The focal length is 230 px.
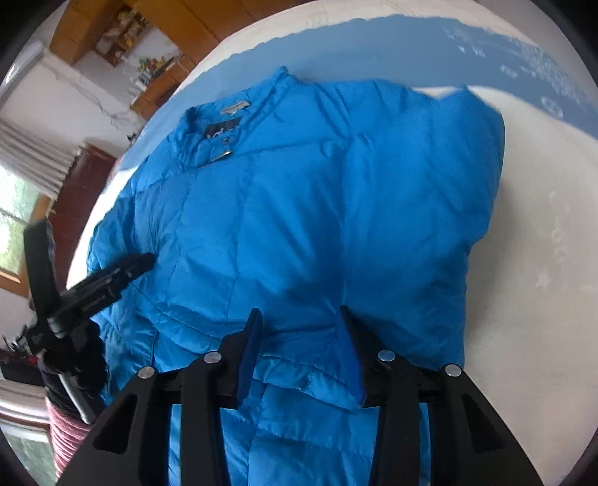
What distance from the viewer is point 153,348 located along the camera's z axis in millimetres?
168

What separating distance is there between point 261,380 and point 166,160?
0.929 feet

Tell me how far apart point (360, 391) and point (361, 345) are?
2.1cm

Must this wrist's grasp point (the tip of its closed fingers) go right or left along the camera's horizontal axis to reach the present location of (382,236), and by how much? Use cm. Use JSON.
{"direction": "right", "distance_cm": 4.0}

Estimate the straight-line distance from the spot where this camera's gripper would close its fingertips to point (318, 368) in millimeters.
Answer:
32

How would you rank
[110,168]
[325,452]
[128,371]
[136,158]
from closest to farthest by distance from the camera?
[325,452] < [128,371] < [136,158] < [110,168]

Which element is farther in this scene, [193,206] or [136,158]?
[136,158]

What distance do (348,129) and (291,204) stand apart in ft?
0.22

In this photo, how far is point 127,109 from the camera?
172.6 centimetres

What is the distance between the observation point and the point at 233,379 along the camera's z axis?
6.8 cm

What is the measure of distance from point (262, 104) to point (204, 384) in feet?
0.78

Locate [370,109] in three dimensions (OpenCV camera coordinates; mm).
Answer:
(50, -103, 134)

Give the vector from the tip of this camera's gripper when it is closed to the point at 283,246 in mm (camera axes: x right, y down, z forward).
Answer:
(-10, -41, 3)

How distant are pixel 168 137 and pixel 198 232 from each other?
0.22m

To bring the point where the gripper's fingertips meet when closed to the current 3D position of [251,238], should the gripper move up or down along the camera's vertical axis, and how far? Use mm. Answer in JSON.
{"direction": "up", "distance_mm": 47}

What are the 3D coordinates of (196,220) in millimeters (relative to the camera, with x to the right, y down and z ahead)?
(-85, -29, 175)

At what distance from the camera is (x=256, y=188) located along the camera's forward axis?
153 millimetres

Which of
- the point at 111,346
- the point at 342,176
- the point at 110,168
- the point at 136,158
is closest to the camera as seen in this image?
the point at 342,176

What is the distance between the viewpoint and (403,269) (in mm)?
101

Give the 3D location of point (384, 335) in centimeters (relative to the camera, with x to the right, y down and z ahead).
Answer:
(4.1, 3.8, 10.0)

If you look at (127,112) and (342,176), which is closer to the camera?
(342,176)

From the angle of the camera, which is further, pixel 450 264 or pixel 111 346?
pixel 111 346

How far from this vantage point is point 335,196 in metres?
0.13

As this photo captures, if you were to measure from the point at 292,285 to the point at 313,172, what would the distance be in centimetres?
6.9

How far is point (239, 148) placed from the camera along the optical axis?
191 mm

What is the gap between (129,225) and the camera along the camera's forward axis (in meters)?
0.25

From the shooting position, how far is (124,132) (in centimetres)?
179.6
